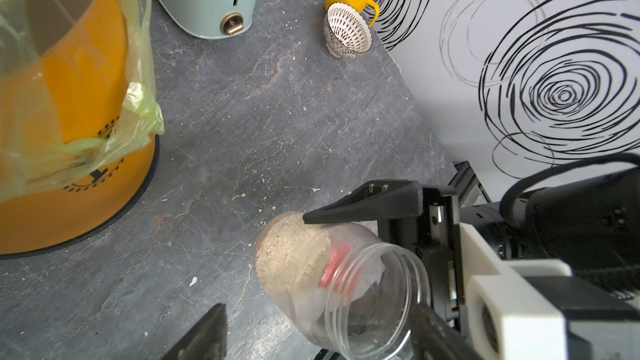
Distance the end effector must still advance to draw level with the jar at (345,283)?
2.8 cm
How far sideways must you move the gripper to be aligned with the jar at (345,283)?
1.5 cm to the right
